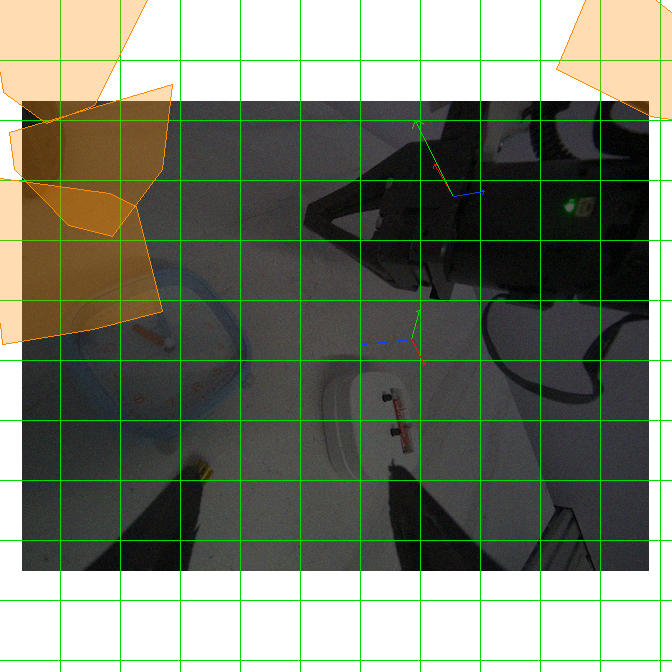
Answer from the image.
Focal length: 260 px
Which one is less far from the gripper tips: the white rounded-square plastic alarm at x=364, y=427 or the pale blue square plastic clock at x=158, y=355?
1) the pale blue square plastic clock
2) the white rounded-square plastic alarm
1)
